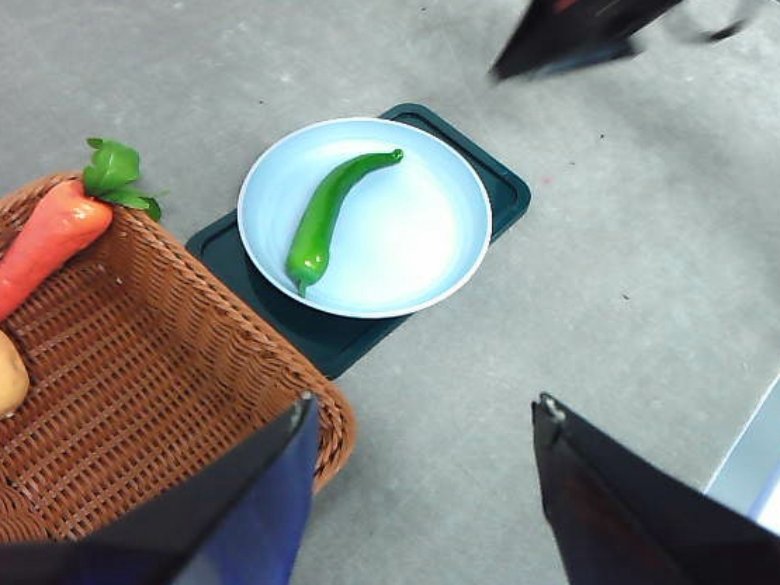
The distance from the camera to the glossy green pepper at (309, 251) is 47.3 centimetres.
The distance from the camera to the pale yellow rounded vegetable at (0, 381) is 37.3 centimetres.
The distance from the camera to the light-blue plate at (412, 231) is 53.1 centimetres.
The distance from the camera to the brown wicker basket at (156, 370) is 43.1 centimetres.
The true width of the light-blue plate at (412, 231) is 20.0 centimetres.
